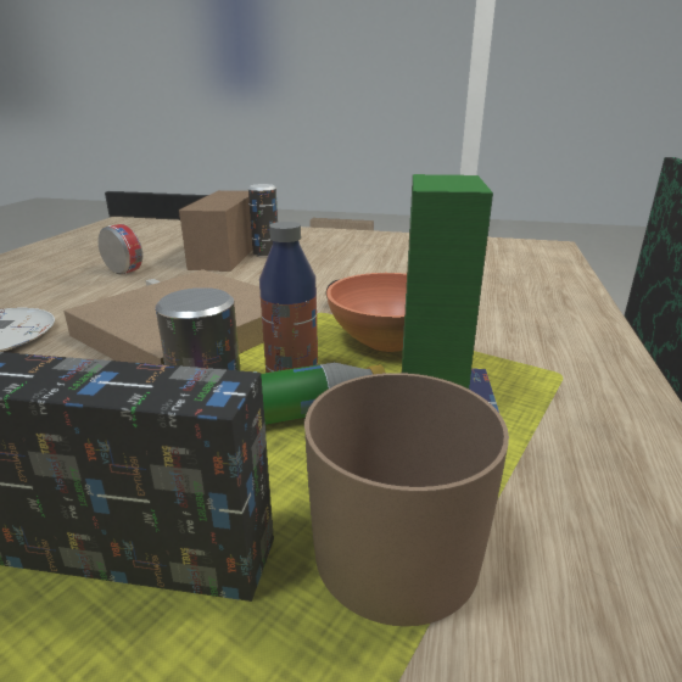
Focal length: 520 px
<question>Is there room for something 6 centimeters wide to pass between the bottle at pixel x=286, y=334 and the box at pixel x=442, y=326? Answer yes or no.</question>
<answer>Yes.</answer>
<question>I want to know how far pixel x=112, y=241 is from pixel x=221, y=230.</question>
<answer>19 centimeters.</answer>
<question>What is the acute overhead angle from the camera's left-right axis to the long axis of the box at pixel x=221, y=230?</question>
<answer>83°.</answer>
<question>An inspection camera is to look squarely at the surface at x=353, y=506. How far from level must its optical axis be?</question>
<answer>1°.</answer>
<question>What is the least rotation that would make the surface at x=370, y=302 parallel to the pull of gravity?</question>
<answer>38°.</answer>
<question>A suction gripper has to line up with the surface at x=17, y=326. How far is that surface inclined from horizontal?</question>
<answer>0°.</answer>
